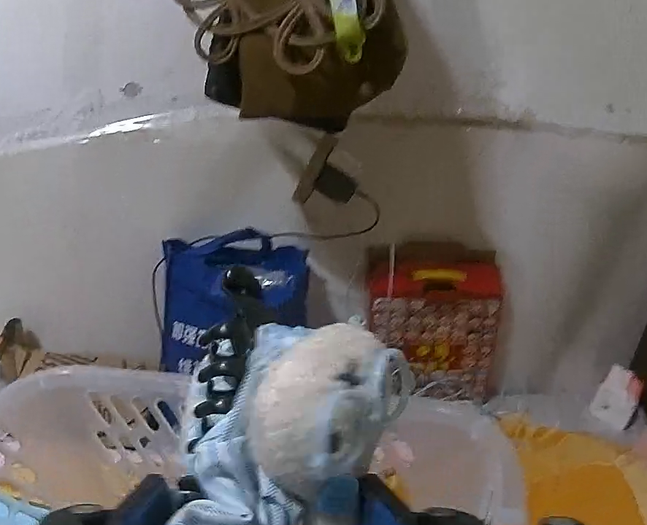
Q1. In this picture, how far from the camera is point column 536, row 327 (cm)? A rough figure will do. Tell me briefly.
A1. Estimated at 108 centimetres.

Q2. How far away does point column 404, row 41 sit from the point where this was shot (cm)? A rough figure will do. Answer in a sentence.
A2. I'd say 73 centimetres.

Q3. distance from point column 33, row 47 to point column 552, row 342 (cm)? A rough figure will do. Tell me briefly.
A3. ~119 centimetres

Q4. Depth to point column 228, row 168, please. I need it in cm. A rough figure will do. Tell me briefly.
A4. About 95 centimetres.

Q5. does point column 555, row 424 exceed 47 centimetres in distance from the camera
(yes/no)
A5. Yes.

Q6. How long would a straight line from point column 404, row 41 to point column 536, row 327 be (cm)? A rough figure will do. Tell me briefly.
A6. Around 65 centimetres.

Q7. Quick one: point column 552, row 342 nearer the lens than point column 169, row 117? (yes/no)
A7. No.

